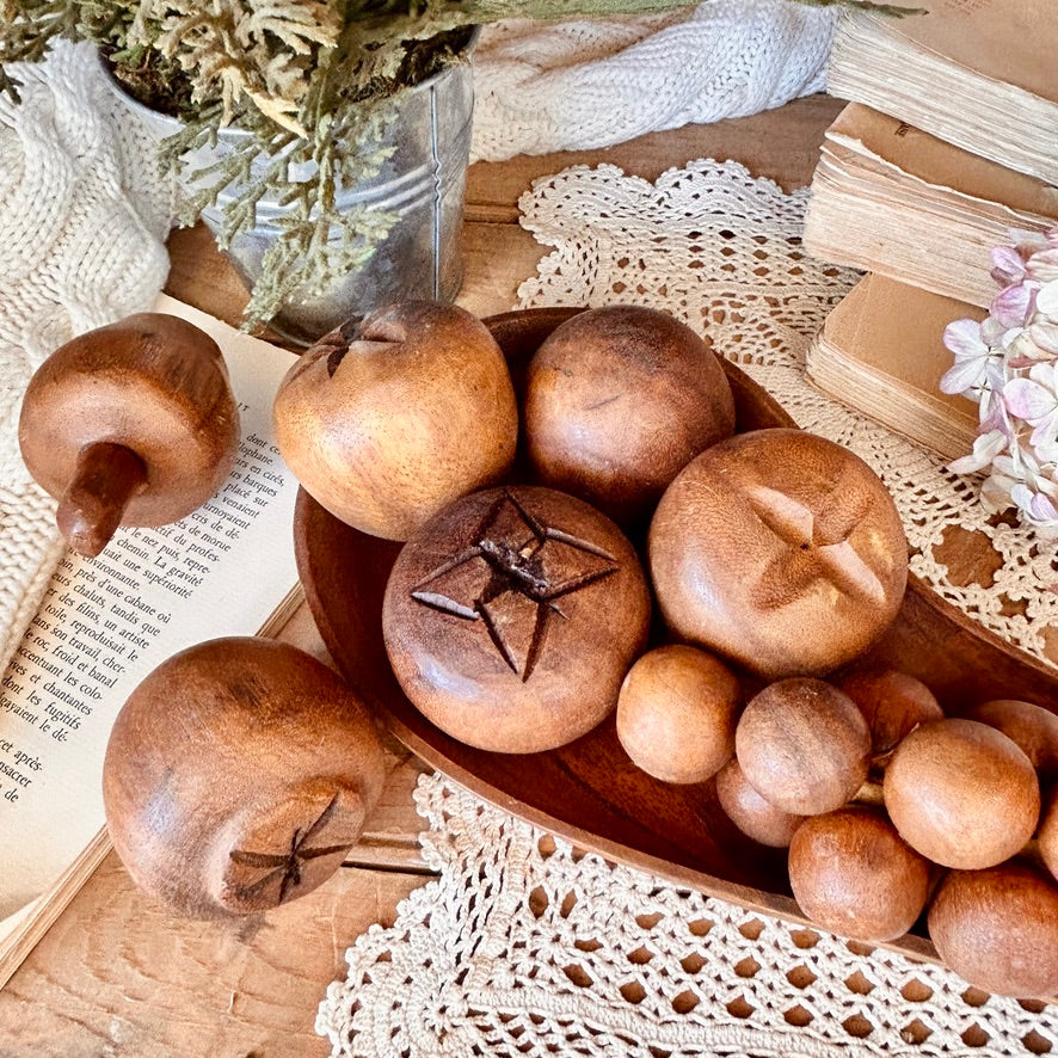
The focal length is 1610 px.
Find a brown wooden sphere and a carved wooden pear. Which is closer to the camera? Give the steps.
Brown wooden sphere: pixel (239, 777), depth ≈ 35.4 cm
Carved wooden pear: pixel (130, 425), depth ≈ 41.1 cm
Depths: 35.4 < 41.1
Closer: brown wooden sphere
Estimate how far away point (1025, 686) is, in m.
0.38
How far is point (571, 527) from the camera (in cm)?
37.0
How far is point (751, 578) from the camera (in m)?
0.36
